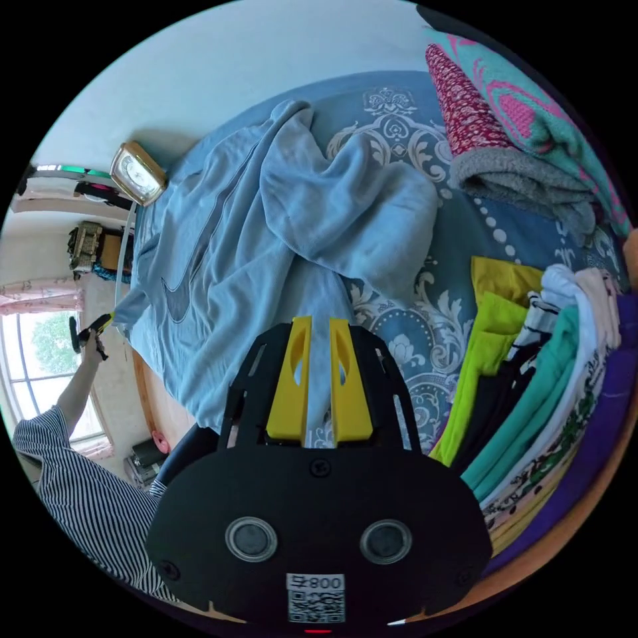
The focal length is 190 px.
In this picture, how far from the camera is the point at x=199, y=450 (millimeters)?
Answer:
446 mm
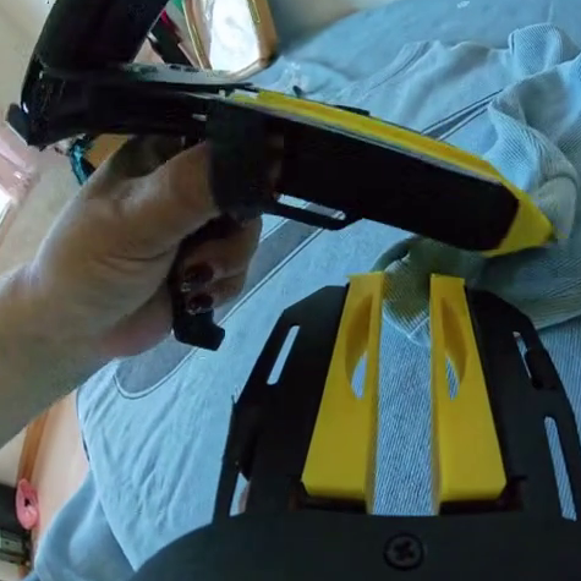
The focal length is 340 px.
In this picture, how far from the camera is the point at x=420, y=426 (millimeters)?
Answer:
202 mm
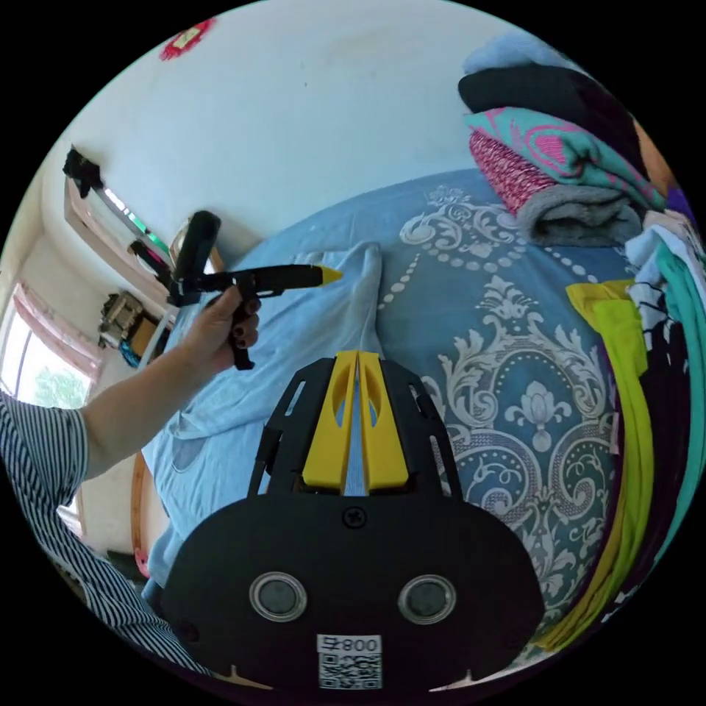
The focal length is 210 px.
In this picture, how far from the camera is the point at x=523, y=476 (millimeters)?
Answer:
141 mm
